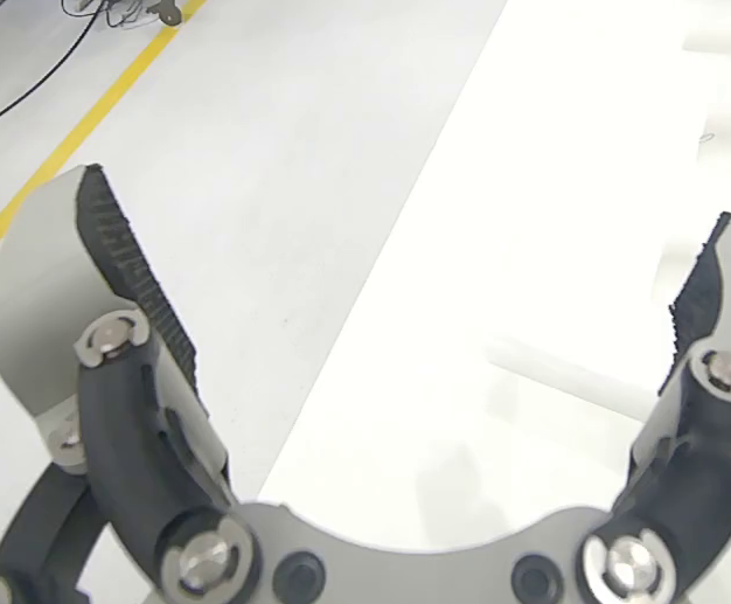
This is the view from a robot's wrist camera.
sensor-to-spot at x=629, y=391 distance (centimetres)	26.1
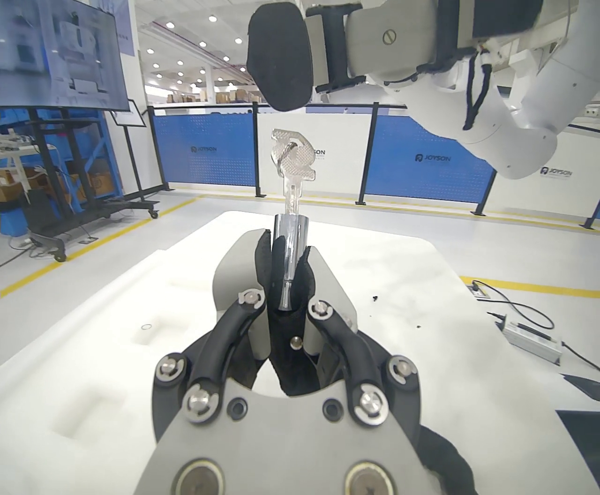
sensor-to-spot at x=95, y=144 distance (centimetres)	240.2
